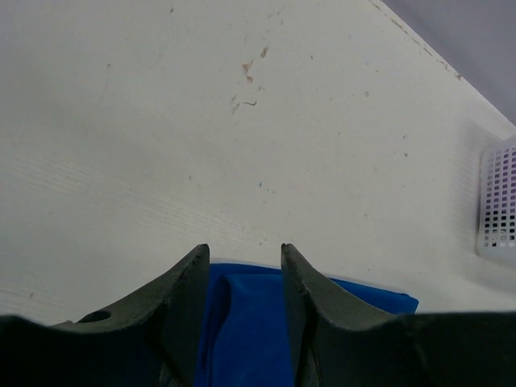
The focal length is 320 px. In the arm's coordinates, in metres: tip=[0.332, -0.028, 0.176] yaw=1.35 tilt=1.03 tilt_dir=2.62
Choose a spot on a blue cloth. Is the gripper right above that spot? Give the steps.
Blue cloth: at (244, 336)
Spot straight below the gripper: (173, 240)
Offset right in the image ≈ 0.072 m
Offset up in the image ≈ -0.097 m
Image right, in the arm's axes = (cos(yaw), sin(yaw)) = (cos(1.35), sin(1.35)) = (0.219, 0.976)
Image up, in the arm's axes = (-sin(yaw), cos(yaw)) = (-0.976, 0.219)
Move = offset right * image right + offset up * image up = 0.072 * (0.219, 0.976) + (-0.097) * (-0.976, 0.219) = (0.110, 0.049) m
Goal = tip + move = (0.332, -0.028) + (0.110, 0.049) = (0.442, 0.021) m
Length of the move = sqrt(0.110^2 + 0.049^2) = 0.120 m
Lined up (within 0.02 m)? 0.120 >= 0.02, so no
